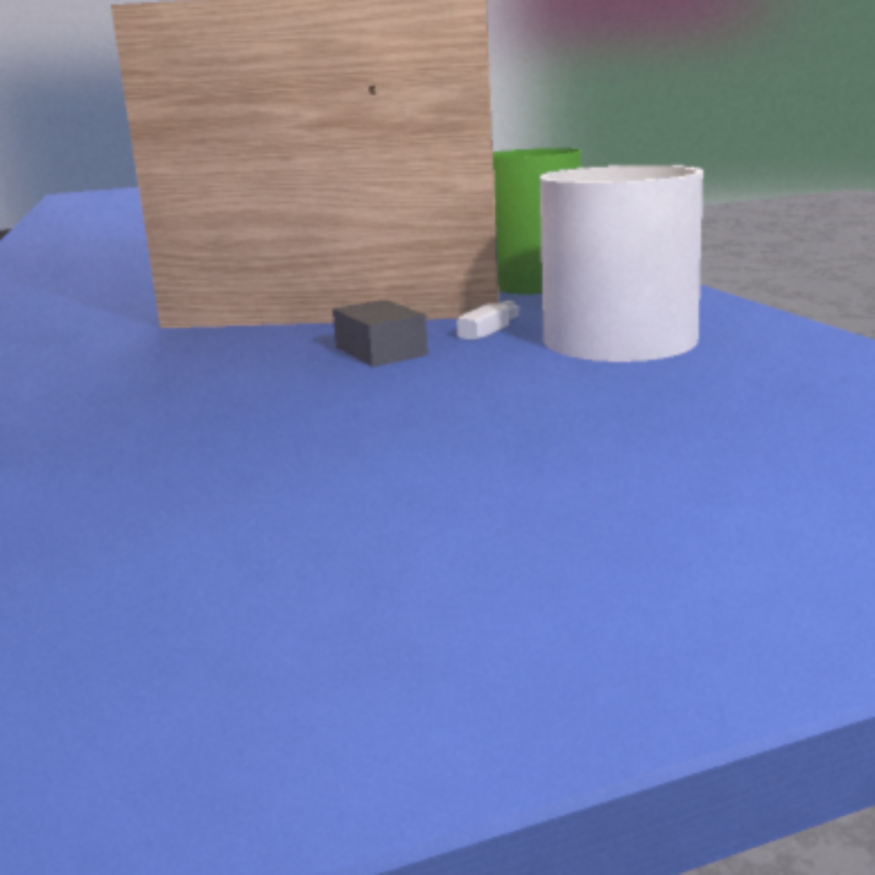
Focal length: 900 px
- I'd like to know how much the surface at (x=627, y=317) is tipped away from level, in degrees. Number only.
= 90
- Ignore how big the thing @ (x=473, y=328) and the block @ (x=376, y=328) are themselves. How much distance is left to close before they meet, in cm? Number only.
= 3.0
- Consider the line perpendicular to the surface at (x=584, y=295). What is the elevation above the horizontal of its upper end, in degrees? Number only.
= 0
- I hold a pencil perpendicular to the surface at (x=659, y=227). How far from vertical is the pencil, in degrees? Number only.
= 90
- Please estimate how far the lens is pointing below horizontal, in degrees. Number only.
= 22
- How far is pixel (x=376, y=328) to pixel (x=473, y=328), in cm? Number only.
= 6.6
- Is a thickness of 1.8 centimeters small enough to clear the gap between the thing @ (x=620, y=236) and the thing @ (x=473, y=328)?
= yes
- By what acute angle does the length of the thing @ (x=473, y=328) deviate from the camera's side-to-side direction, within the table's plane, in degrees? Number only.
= 55
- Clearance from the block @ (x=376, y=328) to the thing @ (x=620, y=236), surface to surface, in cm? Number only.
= 6.6
